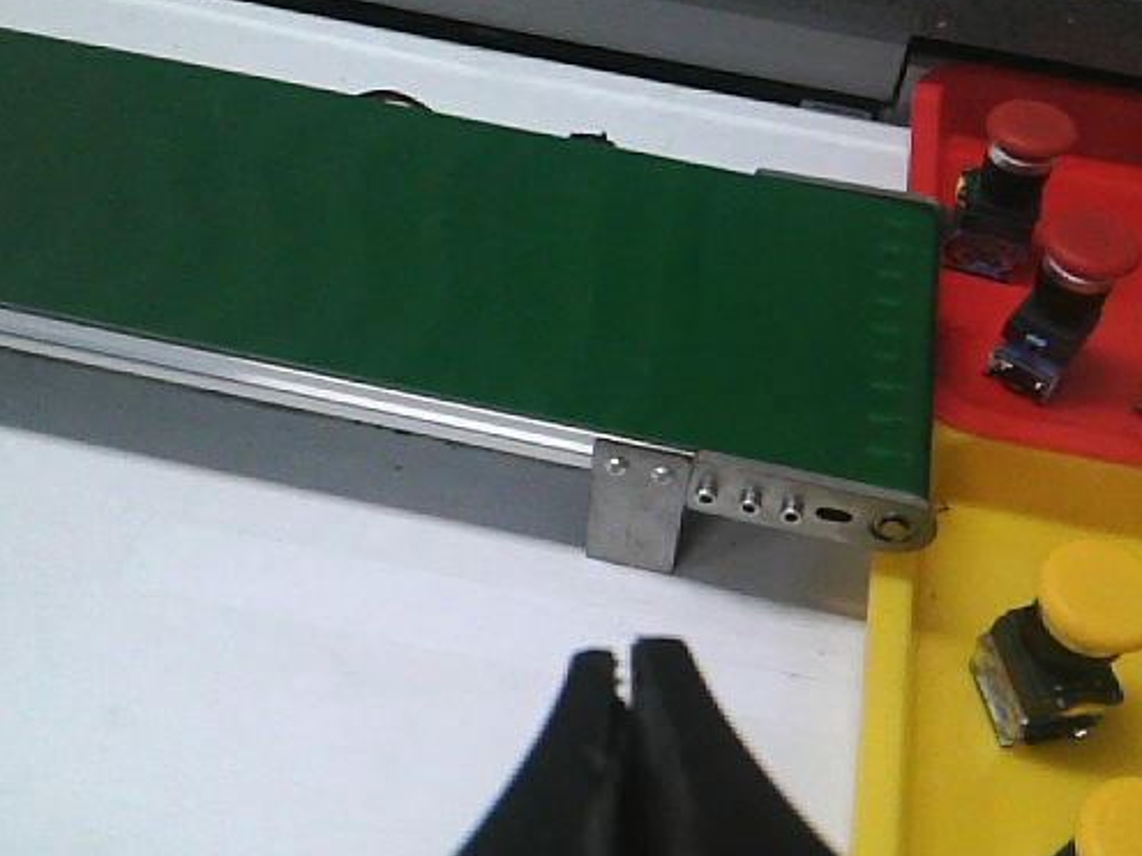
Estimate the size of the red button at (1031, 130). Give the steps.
Actual size ≈ 3.6 cm
Endpoints: (988, 130), (1076, 130)
Size in pixels = 1076 - 988 = 88 px
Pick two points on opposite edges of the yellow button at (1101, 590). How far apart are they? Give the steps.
Actual size ≈ 3.5 cm
Endpoints: (1101, 541), (1101, 656)
Size in pixels = 656 - 541 = 115 px
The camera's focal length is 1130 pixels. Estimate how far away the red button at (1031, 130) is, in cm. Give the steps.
Distance from the camera = focal length · actual size / size in pixels = 1130 · 3.6 / 88 = 46.2 cm
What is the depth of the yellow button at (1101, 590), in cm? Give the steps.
Distance from the camera = focal length · actual size / size in pixels = 1130 · 3.5 / 115 = 34.4 cm
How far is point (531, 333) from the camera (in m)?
0.40
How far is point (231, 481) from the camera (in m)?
0.44
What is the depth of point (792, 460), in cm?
37.0
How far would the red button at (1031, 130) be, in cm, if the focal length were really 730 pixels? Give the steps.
Distance from the camera = focal length · actual size / size in pixels = 730 · 3.6 / 88 = 29.9 cm
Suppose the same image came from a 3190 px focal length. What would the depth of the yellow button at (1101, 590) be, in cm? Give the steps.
Distance from the camera = focal length · actual size / size in pixels = 3190 · 3.5 / 115 = 97.1 cm
